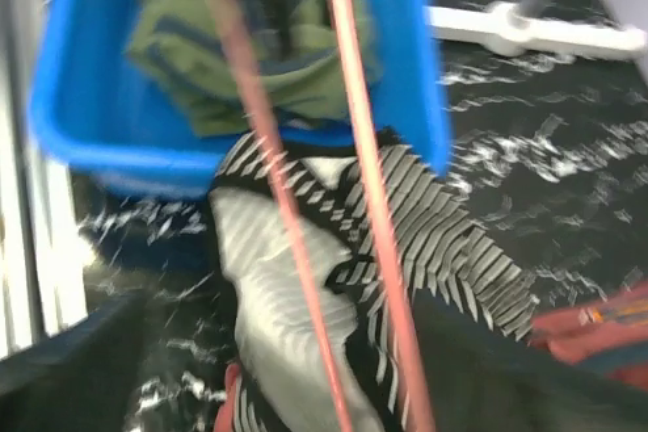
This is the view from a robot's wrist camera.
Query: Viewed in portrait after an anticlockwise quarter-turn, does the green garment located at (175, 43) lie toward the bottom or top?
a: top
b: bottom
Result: b
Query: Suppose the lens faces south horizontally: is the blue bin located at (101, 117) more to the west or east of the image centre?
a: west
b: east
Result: b
